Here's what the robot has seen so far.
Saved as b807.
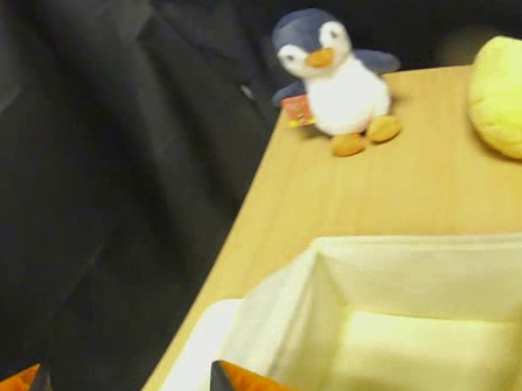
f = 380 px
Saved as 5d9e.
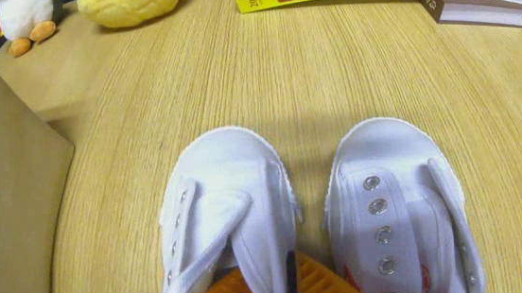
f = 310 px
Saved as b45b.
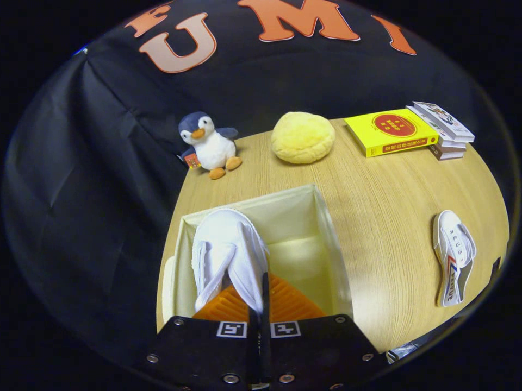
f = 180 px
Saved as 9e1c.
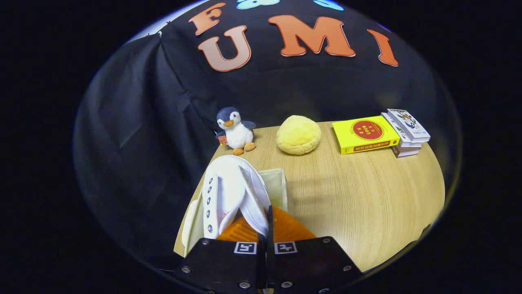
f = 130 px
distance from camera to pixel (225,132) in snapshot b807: 37.9 inches
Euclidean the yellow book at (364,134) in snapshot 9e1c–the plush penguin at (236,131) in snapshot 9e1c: 20.2 inches
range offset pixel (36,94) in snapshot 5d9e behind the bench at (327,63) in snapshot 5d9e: 2.3 inches
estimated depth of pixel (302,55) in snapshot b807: 17.9 inches
